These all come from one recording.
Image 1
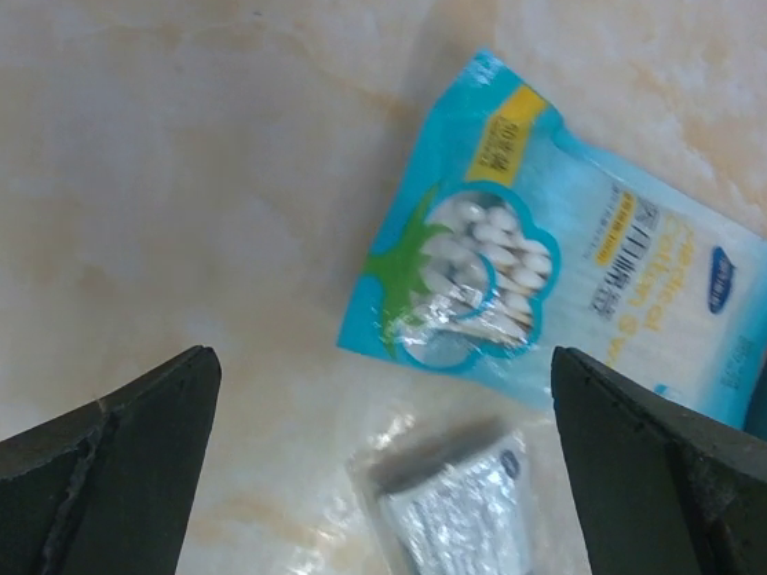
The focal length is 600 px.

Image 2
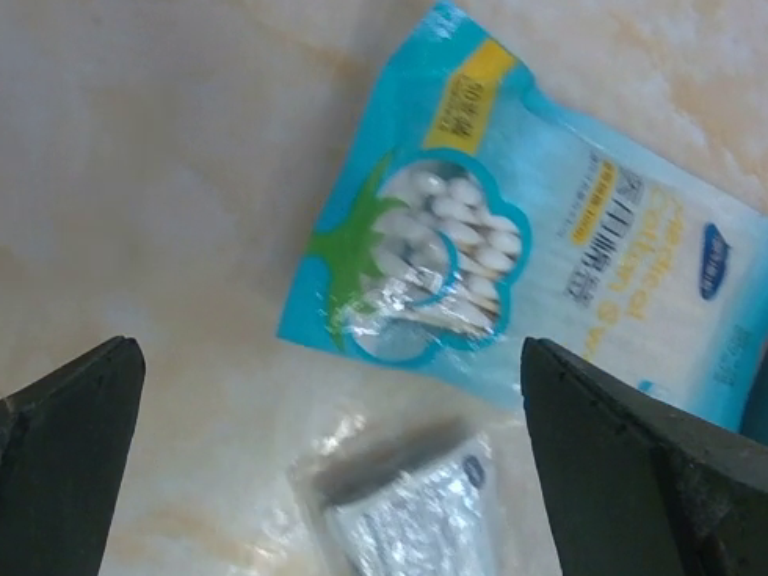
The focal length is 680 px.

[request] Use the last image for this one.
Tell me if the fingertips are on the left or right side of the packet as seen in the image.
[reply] left
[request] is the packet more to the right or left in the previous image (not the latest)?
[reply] right
